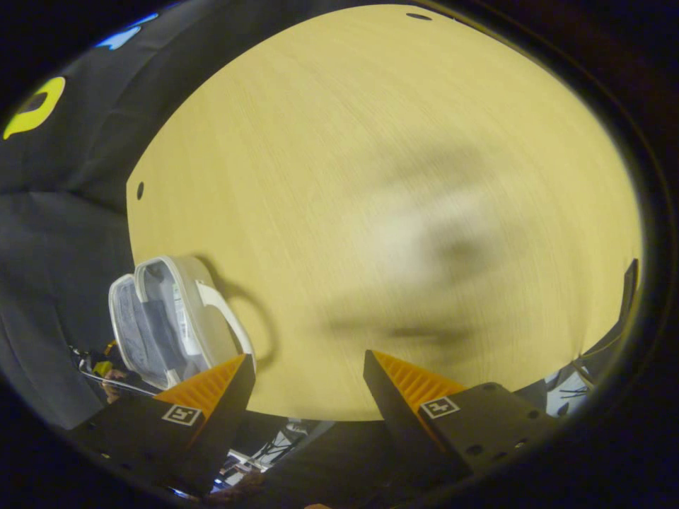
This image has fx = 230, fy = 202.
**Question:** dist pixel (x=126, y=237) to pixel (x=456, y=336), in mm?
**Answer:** 1240 mm

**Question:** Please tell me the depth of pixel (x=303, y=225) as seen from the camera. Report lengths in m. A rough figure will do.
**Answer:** 0.23 m

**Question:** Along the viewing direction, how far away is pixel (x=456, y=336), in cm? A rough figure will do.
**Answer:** 18 cm

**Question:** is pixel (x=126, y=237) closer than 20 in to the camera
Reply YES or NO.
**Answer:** NO

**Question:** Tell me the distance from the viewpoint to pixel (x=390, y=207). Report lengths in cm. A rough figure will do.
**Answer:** 20 cm

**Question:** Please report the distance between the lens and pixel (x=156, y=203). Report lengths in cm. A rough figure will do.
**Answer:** 37 cm

